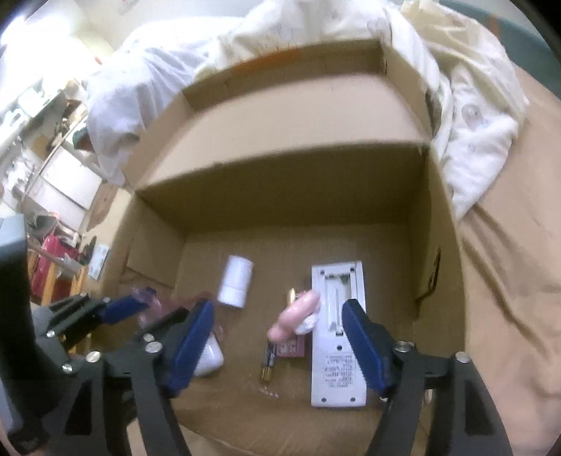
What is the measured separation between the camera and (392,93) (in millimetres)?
161

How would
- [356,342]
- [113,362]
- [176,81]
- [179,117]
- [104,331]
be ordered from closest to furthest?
[113,362] → [356,342] → [104,331] → [179,117] → [176,81]

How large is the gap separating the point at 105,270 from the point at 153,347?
6.42 inches

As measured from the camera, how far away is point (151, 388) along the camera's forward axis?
0.146ft

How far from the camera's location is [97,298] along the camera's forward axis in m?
0.127

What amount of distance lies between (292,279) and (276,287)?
0.056ft

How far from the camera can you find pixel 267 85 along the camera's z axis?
0.253 metres

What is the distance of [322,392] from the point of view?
13.5cm

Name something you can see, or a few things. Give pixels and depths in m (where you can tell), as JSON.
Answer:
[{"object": "white case", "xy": [208, 358], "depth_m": 0.178}, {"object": "white bottle", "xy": [236, 282], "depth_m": 0.206}, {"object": "tan sheet", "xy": [517, 269]}, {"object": "battery", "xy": [268, 364], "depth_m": 0.170}, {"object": "open cardboard box", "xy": [281, 182], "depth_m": 0.173}]

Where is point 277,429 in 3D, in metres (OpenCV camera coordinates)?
(-0.003, 0.177, 0.138)

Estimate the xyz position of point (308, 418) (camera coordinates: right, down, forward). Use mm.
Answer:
(24, 160, 138)

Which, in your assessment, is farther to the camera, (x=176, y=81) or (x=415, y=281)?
(x=176, y=81)

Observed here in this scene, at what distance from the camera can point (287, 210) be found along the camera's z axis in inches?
8.23

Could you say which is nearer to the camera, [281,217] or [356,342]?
[356,342]

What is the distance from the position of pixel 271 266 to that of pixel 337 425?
0.167m

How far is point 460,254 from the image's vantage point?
8.0 centimetres

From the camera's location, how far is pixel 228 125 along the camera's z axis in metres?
0.207

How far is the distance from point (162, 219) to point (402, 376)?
27.3 cm
